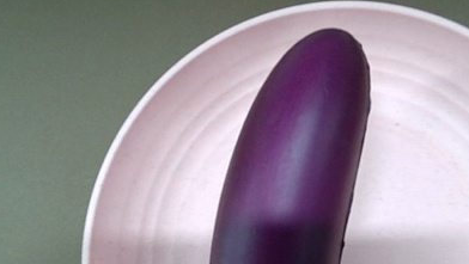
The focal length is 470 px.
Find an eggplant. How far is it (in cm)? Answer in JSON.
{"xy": [291, 176], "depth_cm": 11.8}
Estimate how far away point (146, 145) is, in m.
0.18
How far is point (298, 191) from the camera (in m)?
0.12
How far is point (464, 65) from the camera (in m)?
0.18
